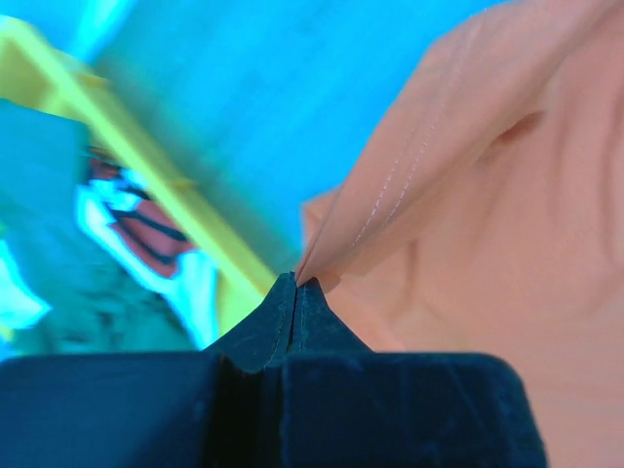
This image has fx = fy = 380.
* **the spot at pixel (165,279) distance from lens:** 0.302 meters
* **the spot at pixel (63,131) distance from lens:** 0.279 meters
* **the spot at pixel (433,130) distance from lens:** 0.230 meters
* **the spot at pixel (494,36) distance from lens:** 0.231 meters
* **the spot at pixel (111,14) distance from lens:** 0.336 meters
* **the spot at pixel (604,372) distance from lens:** 0.266 meters
